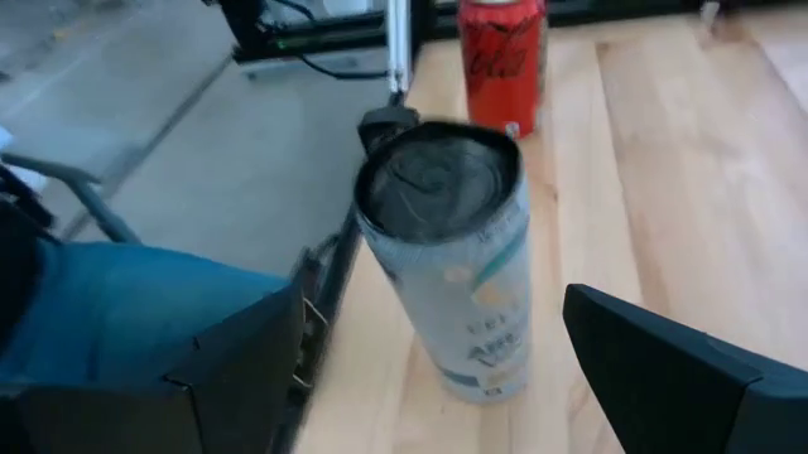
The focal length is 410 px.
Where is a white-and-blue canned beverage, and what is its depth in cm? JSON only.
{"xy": [442, 187], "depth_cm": 13.3}
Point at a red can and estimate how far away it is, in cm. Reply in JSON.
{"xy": [500, 23], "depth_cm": 28.3}
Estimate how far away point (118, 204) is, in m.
1.931
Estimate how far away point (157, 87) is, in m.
2.716
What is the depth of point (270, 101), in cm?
225.7
